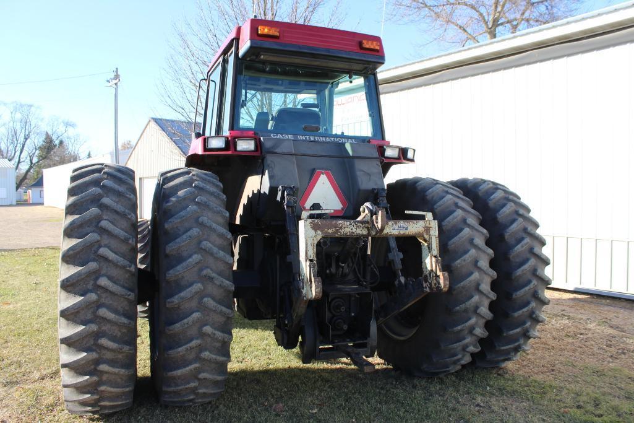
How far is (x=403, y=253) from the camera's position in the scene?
4.43 meters

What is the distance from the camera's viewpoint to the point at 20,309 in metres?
6.73

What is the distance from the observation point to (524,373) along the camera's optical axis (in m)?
4.56

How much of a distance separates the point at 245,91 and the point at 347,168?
3.87 feet

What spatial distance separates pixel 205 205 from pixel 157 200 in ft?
1.84

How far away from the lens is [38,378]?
14.0ft

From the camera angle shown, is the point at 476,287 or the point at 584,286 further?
the point at 584,286

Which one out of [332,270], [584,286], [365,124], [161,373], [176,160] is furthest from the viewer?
[176,160]

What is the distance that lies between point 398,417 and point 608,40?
7346mm

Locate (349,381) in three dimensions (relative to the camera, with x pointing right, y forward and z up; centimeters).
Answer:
(28, 430, -144)

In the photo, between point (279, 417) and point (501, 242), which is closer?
point (279, 417)

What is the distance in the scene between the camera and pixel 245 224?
443 cm

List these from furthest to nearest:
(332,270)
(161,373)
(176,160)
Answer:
(176,160), (332,270), (161,373)

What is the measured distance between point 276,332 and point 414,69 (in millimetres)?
8042

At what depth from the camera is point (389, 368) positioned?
15.2ft

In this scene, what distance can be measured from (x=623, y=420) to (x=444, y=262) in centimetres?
168

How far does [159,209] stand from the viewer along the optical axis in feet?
11.9

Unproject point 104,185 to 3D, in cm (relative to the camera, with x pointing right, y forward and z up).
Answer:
(-142, 338, 17)

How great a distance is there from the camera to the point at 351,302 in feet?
12.8

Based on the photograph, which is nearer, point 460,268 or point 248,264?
point 460,268

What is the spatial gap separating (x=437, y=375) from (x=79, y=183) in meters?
3.08

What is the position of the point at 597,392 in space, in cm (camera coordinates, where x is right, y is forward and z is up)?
(232, 420, -150)

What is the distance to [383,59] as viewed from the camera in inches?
181
